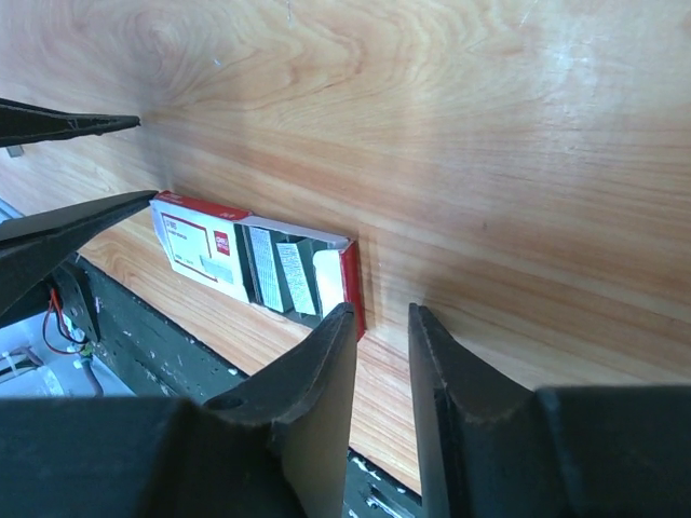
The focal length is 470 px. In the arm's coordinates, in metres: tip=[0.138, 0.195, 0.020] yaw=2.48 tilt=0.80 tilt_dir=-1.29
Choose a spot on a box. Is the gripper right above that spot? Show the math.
Box: pixel (283, 264)
Spot straight below the gripper: (389, 297)
Error right in the picture ≈ -0.043 m
Error up in the picture ≈ 0.003 m
Picture right, in the arm's axes = (cos(yaw), sin(yaw)) = (cos(2.48), sin(2.48)) = (-0.789, 0.614)
Picture up, in the arm's axes = (-sin(yaw), cos(yaw)) = (-0.614, -0.789)
Move = error right × picture right + error up × picture up = -0.043 × (-0.789, 0.614) + 0.003 × (-0.614, -0.789) = (0.032, -0.029) m
Goal = tip + move = (0.138, 0.195) + (0.032, -0.029) = (0.170, 0.166) m
Length of the move = √(0.032² + (-0.029)²) = 0.043 m
Lined up (within 0.02 m)? 0.043 ≥ 0.02, so no
